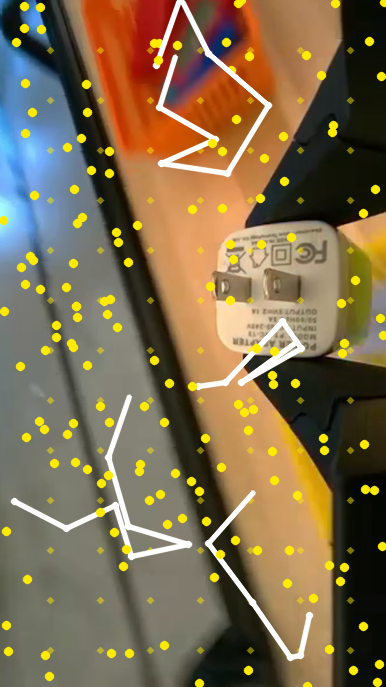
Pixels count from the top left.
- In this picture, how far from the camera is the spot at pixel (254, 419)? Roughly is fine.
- 26 cm
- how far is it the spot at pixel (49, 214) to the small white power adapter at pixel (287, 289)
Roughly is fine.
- 207 cm
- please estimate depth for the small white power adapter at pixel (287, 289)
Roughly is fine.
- 8 cm
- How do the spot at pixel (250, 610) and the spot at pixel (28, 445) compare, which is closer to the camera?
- the spot at pixel (250, 610)
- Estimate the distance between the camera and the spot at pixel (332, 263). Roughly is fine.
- 8 cm
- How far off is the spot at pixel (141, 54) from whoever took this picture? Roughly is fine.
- 28 cm
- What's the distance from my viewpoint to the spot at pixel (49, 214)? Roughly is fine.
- 190 cm
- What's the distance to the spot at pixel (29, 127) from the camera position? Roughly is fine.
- 200 cm
